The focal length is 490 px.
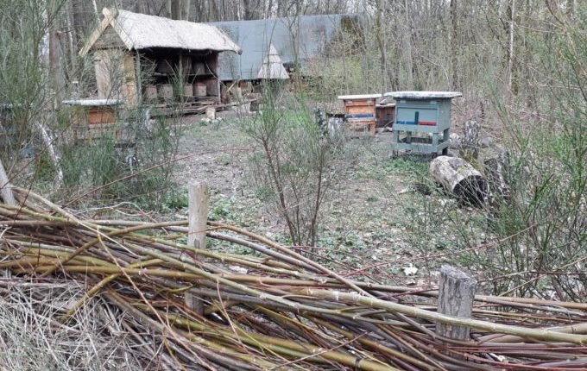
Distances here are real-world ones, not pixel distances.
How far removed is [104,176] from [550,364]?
523cm

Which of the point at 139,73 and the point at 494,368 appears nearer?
the point at 494,368

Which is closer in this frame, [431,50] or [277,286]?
[277,286]

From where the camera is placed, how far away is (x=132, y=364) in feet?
6.56

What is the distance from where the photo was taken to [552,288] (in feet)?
10.3

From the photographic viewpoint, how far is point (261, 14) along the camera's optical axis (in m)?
30.2

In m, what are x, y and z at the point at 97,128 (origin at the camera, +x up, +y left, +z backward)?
(0.71, 2.43, -6.03)

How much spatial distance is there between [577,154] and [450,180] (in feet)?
10.6

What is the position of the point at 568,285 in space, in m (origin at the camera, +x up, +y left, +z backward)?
(-0.59, -1.62, -2.86)

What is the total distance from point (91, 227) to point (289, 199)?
294 centimetres

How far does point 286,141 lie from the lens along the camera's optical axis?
525 cm

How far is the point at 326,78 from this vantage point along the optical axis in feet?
37.6

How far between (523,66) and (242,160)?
448 centimetres

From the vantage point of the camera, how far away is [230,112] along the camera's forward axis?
613 inches

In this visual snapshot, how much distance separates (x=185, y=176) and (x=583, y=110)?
6046 millimetres

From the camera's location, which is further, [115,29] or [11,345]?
[115,29]

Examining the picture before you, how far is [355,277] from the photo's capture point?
2.30 metres

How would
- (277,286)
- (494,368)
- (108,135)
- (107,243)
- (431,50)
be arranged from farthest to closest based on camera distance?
(431,50) → (108,135) → (107,243) → (277,286) → (494,368)

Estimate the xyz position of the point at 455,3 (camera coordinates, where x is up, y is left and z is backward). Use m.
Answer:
(4.83, -4.30, -12.91)

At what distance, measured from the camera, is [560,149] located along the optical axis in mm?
2881

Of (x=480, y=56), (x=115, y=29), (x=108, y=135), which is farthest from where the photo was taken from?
(x=480, y=56)

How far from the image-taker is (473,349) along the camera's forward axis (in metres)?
1.50

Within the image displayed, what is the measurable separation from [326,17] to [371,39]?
6944 mm
